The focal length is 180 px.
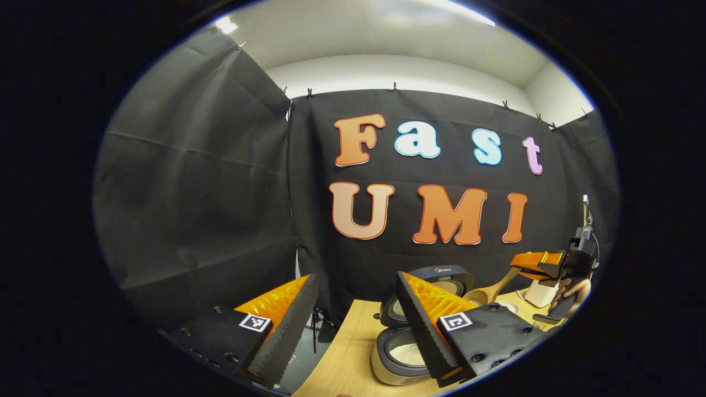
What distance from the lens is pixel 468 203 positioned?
0.706 meters

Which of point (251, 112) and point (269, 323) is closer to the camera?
point (269, 323)

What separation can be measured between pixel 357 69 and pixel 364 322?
164.9 centimetres

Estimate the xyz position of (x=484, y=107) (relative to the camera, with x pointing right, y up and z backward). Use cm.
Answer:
(79.7, 64.2, -68.2)

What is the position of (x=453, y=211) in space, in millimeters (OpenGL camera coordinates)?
(472, -53, -722)

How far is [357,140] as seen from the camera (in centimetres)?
88.1

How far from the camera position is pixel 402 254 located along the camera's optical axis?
791 millimetres

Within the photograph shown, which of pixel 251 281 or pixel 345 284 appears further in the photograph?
pixel 345 284

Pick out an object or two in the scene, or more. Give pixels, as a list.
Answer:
- rice cooker [392,355]
- wooden spoon [493,290]
- white cup-like container [536,294]
- wooden table [342,364]

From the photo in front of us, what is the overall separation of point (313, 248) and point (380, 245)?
395 mm

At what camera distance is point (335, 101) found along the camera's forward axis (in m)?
0.921

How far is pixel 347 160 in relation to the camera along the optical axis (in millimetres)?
893

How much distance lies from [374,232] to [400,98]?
0.851 meters

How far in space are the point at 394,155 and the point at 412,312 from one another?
0.821m

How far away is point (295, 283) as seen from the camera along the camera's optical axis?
13.2 centimetres

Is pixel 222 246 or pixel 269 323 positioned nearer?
pixel 269 323

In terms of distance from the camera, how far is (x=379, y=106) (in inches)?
33.61

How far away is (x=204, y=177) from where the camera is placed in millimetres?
399
